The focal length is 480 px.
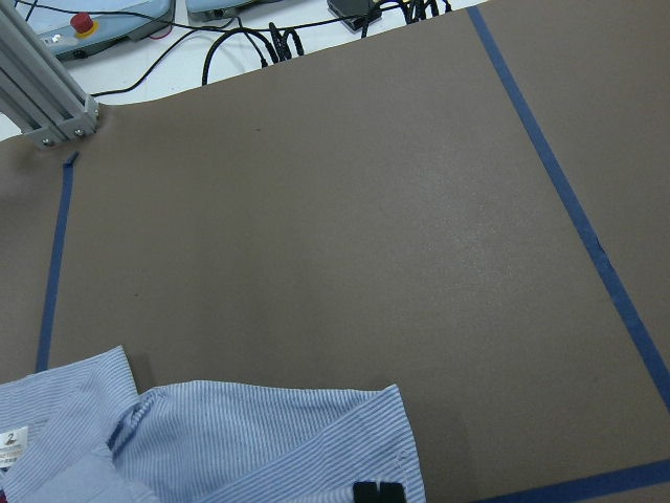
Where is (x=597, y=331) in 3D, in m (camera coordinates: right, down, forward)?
(0.156, 0.049, 0.290)

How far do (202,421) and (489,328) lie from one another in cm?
19.0

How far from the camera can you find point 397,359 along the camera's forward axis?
306 mm

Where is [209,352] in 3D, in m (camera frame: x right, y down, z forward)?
(-0.087, 0.071, 0.334)

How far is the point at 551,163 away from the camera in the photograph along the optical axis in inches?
13.87

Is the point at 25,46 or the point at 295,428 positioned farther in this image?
the point at 25,46

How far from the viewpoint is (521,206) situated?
340 millimetres

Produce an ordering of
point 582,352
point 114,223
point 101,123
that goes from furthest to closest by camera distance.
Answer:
point 101,123, point 114,223, point 582,352

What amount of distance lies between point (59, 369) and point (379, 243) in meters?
0.249

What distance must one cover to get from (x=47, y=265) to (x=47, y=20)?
537 mm

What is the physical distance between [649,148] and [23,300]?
49.0cm

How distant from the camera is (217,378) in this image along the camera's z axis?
324 millimetres

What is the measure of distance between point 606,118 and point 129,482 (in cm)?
41.0

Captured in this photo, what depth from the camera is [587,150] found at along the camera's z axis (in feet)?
1.153

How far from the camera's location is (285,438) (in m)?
0.288

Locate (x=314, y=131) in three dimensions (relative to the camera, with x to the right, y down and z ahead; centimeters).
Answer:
(-1.9, -10.2, 41.6)

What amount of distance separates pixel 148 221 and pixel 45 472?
0.635 feet

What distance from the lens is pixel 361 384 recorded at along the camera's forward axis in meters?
0.303

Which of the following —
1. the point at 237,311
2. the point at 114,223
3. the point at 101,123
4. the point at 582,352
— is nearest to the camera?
the point at 582,352

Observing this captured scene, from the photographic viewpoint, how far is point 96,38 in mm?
695

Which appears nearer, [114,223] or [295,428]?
[295,428]

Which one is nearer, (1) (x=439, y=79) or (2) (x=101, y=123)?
(1) (x=439, y=79)

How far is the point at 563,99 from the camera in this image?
0.378m
